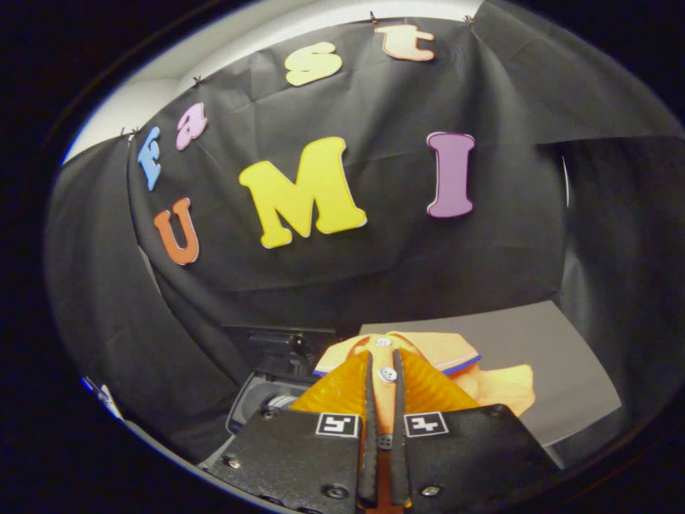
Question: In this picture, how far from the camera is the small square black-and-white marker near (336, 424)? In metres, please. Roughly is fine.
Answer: 0.06 m.

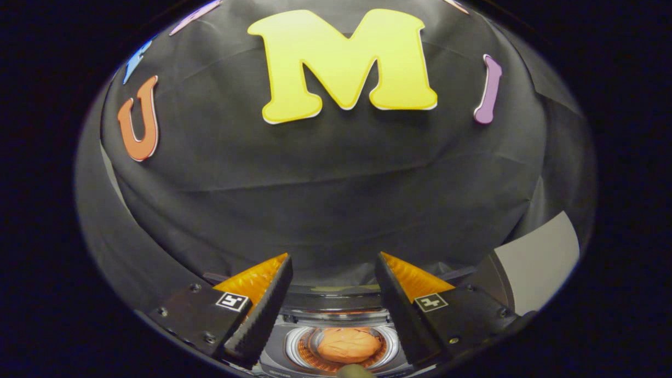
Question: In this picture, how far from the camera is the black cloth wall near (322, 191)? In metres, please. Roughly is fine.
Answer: 0.44 m.

